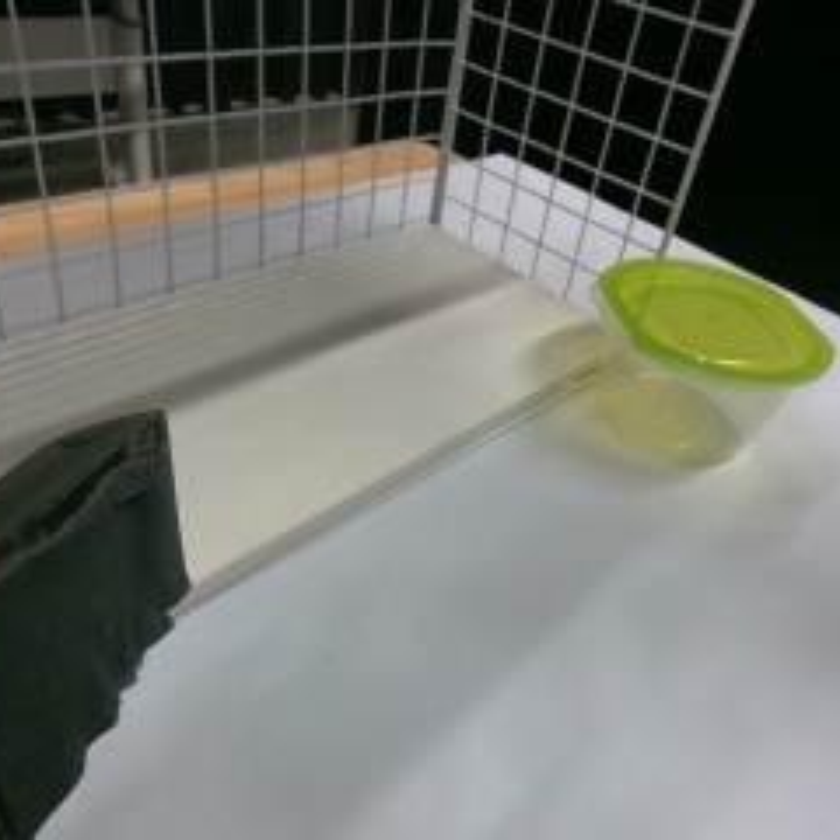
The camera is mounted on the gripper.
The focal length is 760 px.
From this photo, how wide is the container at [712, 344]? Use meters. 0.096 meters.
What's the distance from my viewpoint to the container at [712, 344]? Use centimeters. 32.6 centimeters.
